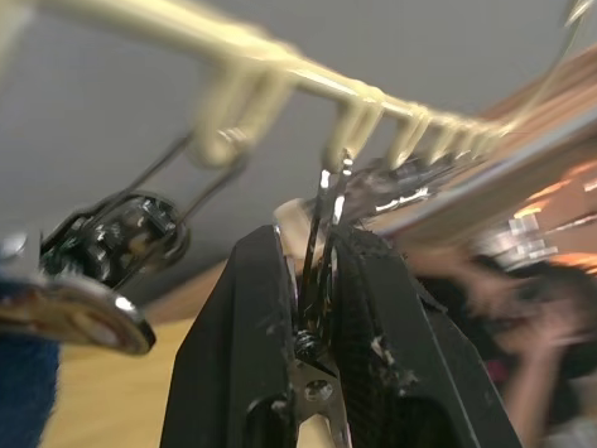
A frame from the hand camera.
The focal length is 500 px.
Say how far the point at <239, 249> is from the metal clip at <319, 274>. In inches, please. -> It comes to 0.6 in.
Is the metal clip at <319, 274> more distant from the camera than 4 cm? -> Yes.
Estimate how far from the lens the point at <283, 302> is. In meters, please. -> Approximately 0.072 m.
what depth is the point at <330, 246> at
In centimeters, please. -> Roughly 8.7 cm.
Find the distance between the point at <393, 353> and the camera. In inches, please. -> Roughly 2.5 in from the viewpoint.
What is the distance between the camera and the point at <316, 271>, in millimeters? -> That's 90 mm.
